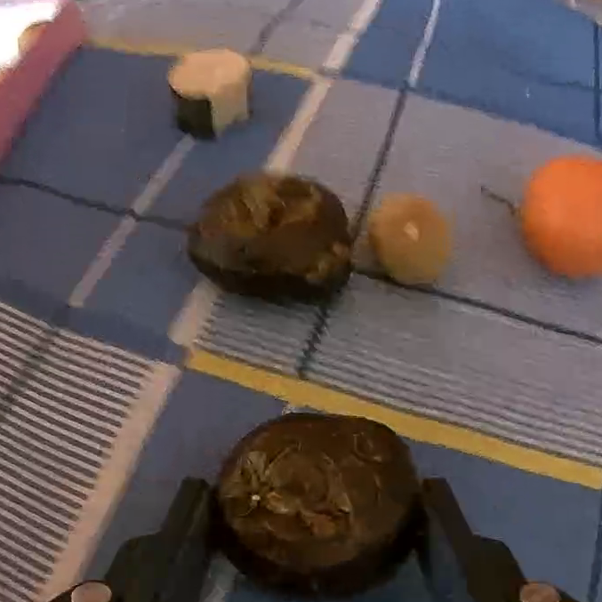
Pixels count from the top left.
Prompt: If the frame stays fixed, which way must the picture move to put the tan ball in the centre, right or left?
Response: left

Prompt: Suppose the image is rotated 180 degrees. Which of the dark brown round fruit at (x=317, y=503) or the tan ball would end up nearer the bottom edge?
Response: the tan ball

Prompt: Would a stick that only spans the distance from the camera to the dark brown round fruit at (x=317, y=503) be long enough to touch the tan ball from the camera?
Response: no

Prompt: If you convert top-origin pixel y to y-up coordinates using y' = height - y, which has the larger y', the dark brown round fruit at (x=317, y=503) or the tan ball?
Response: the tan ball

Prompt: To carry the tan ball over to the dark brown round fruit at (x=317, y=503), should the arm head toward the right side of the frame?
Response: no

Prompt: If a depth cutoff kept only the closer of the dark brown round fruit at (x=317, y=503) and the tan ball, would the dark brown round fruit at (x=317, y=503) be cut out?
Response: no

